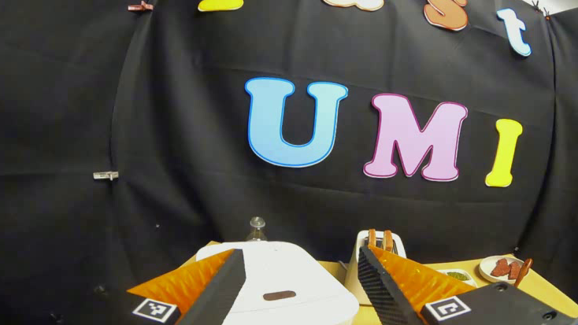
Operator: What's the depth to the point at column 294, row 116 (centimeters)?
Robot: 76.9 cm
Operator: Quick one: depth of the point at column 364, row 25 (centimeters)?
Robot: 70.0 cm
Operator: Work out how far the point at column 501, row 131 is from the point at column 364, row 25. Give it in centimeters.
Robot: 64.7 cm
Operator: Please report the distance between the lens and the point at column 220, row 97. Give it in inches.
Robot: 30.8 in
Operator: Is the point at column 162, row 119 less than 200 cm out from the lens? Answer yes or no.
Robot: yes
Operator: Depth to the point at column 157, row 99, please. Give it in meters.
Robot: 0.790 m
